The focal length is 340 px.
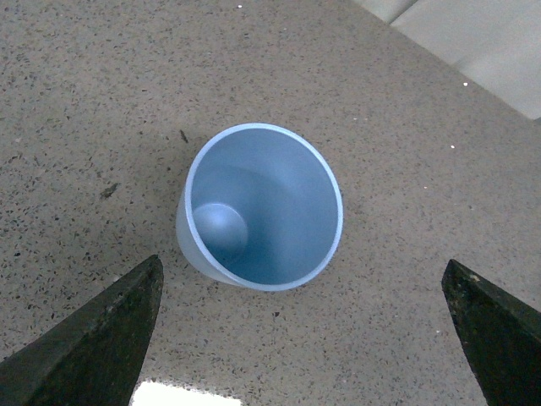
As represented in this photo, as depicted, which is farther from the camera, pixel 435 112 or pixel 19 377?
pixel 435 112

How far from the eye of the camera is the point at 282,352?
0.248 metres

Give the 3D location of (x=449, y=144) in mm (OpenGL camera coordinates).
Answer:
(208, 74, -388)

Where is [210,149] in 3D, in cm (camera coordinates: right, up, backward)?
(-2.7, 2.6, -15.0)

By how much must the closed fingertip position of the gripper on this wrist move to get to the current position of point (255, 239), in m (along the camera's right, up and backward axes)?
(-0.021, -0.005, -0.145)

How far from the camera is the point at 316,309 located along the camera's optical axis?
0.267 metres

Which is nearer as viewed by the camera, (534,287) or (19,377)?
(19,377)

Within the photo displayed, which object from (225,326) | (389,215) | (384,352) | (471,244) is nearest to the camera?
(225,326)

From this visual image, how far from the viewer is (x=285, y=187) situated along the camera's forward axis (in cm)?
20.4

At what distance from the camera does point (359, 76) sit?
355 mm

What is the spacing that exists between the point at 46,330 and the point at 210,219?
12.1cm

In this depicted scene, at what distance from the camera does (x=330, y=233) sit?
167 millimetres

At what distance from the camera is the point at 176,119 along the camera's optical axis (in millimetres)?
260

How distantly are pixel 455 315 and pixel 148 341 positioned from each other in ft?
0.289

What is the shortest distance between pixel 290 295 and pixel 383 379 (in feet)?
0.352

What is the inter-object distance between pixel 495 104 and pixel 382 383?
1.297ft

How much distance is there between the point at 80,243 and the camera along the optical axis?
213mm

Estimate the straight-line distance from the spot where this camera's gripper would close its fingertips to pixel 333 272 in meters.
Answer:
0.188

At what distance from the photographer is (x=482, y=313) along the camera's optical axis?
0.280 ft

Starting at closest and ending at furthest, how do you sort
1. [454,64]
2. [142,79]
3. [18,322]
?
1. [18,322]
2. [142,79]
3. [454,64]

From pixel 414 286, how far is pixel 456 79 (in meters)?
0.284

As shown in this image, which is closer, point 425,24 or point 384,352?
point 384,352

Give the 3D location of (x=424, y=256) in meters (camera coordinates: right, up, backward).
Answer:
(0.151, -0.047, -0.327)

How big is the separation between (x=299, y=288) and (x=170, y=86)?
0.620ft

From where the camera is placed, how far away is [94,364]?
69mm

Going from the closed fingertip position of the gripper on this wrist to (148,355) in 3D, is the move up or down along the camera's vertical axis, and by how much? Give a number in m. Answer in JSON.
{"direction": "down", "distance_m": 0.075}

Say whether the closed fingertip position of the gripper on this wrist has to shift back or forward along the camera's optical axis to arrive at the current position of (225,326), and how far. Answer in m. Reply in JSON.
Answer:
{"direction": "forward", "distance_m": 0.134}
